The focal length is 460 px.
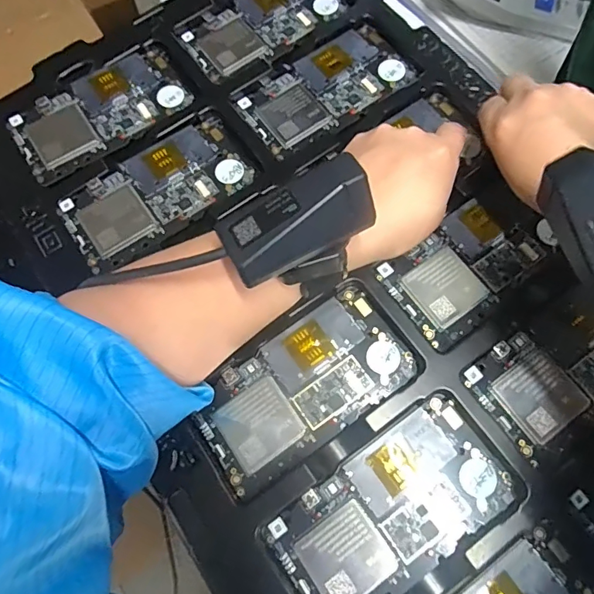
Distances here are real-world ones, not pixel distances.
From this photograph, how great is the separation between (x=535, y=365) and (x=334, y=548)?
15.4 cm

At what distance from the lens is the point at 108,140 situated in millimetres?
340

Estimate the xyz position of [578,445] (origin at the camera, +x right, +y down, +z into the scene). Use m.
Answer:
(0.157, 0.083, 0.253)

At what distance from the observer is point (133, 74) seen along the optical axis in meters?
0.358

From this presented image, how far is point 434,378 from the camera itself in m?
0.269

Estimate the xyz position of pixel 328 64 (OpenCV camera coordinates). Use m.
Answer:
(0.024, -0.175, 0.346)

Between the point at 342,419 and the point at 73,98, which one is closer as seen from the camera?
the point at 342,419

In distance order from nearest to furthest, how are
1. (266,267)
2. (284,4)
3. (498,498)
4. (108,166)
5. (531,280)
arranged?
(266,267)
(498,498)
(531,280)
(108,166)
(284,4)

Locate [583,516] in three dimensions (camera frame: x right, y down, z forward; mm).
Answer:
(155, 118, 245)

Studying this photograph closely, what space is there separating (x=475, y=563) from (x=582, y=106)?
24.6 cm

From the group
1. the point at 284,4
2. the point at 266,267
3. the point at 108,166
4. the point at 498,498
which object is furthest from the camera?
the point at 284,4

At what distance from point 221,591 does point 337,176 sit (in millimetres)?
216

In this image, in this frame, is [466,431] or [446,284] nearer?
[466,431]

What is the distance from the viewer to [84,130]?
1.118 ft

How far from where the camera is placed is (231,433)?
0.271 m

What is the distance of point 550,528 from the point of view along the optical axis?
243mm

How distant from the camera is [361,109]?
335 mm

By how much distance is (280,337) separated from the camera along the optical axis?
28.3 cm

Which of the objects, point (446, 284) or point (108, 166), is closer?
point (446, 284)

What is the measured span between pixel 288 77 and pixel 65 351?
257 millimetres

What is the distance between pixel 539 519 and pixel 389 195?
19.2 cm

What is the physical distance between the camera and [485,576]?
0.235m

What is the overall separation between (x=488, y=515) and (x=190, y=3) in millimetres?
420
